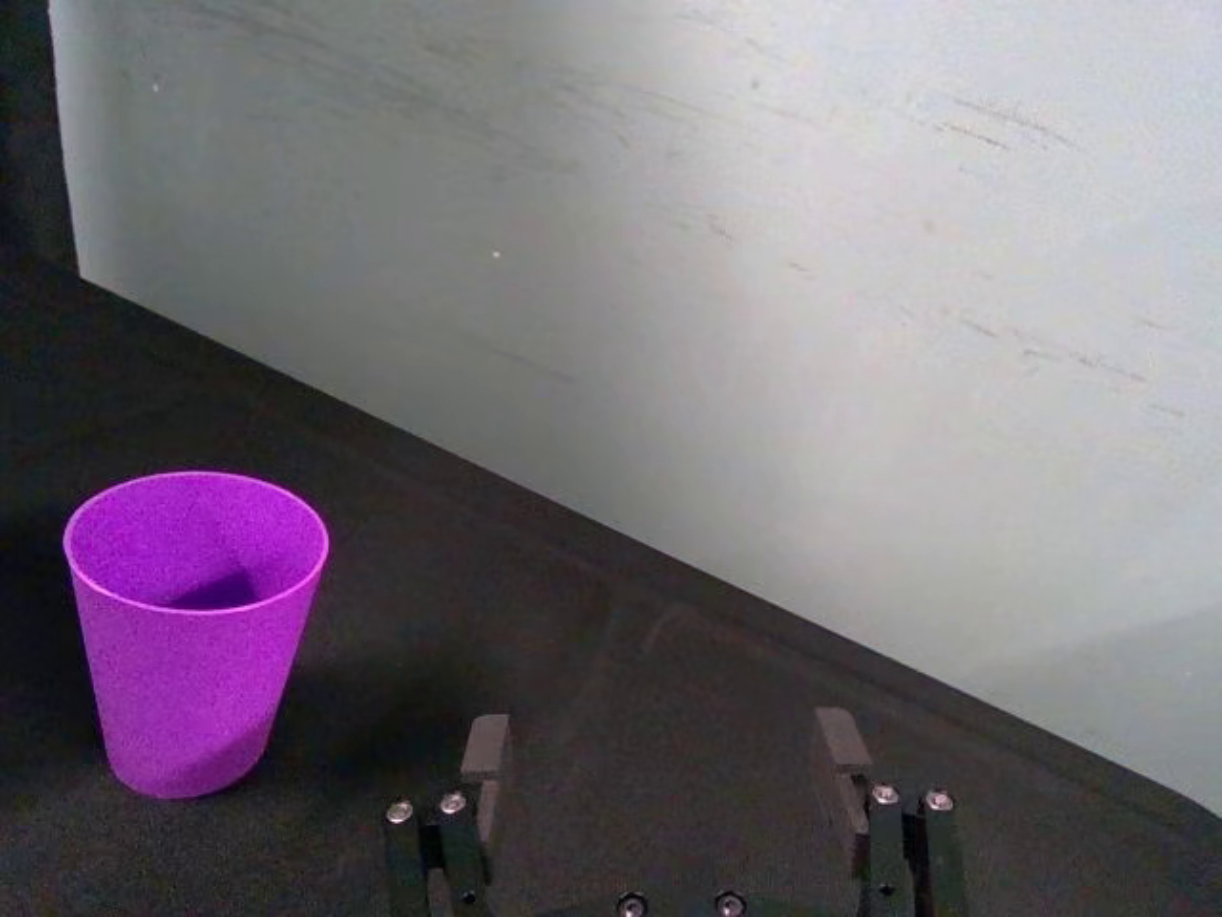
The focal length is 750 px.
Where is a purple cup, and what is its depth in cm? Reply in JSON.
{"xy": [197, 564], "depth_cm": 23.1}
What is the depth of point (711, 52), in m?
0.60
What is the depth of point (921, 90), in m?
0.56
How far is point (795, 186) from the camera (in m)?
0.61
